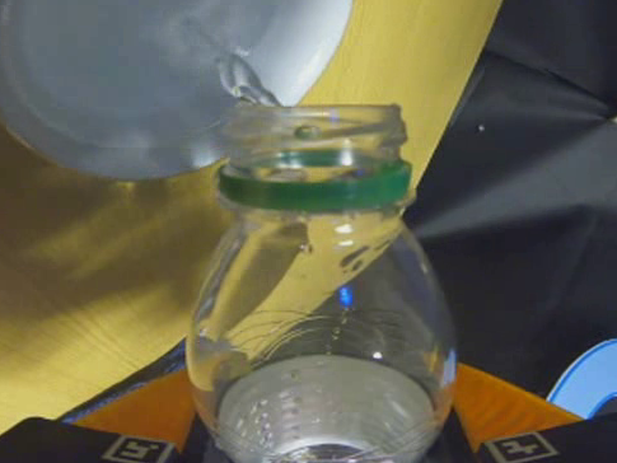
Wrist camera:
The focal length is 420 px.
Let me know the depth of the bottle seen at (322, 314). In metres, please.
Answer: The bottle seen at (322, 314) sits about 0.084 m away.
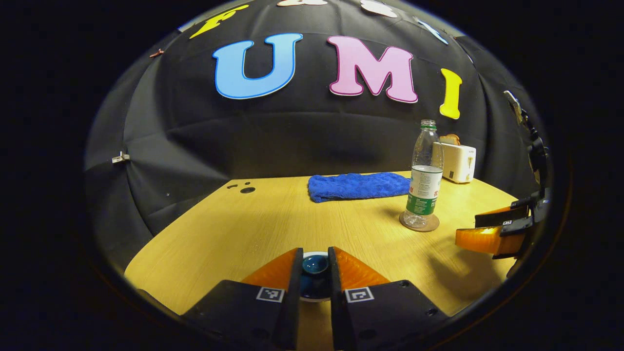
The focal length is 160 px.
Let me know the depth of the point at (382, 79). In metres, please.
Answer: The point at (382, 79) sits about 0.411 m away.
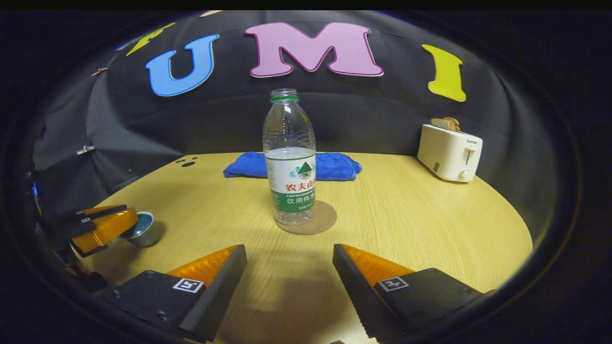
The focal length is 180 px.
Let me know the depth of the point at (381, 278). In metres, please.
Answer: The point at (381, 278) sits about 0.083 m away.
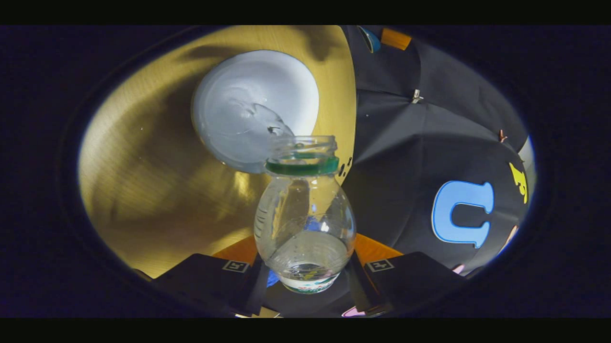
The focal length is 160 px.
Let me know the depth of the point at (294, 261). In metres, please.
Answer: The point at (294, 261) sits about 0.079 m away.
